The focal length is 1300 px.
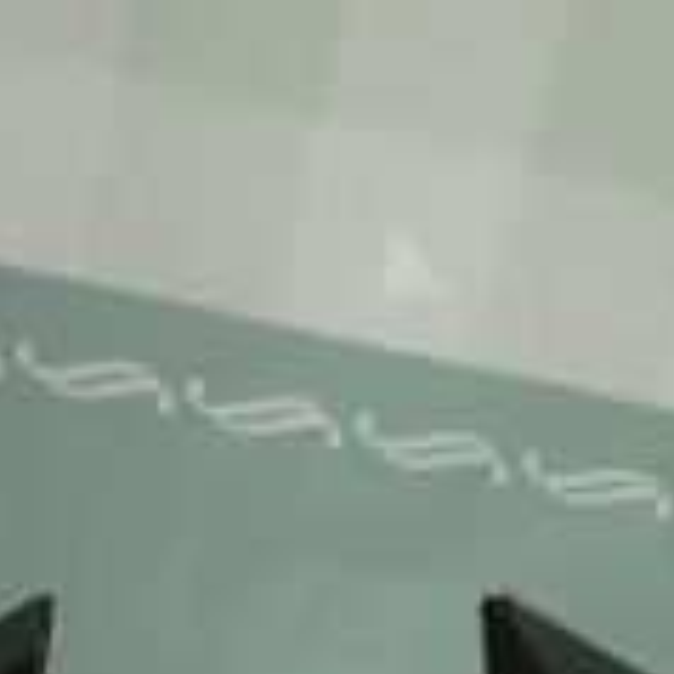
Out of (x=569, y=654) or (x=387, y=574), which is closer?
(x=569, y=654)

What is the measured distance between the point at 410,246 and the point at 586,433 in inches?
2.15

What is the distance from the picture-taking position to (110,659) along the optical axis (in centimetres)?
28.4

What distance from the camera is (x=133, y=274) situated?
260 millimetres

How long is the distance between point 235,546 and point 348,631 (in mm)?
32

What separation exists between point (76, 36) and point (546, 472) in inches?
5.12

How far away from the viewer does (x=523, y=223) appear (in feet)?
0.853

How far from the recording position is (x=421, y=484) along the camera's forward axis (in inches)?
10.85

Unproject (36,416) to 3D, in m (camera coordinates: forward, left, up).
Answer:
(0.268, 0.063, -0.017)

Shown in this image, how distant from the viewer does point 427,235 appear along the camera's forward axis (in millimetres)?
260

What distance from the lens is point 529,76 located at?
0.824 feet

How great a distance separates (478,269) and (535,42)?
0.045m

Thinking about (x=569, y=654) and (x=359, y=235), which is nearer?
(x=569, y=654)

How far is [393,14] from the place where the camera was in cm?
24.7

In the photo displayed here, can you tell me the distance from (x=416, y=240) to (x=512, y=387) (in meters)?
0.037

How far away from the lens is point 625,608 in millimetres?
285

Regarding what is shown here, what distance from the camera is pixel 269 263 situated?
26.1 cm

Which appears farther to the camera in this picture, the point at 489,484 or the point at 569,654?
the point at 489,484

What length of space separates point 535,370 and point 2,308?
0.109 m

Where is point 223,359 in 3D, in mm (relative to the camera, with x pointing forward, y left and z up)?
(266, 23, -5)

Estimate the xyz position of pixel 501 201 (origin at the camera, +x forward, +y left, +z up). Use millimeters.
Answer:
(258, -32, 27)
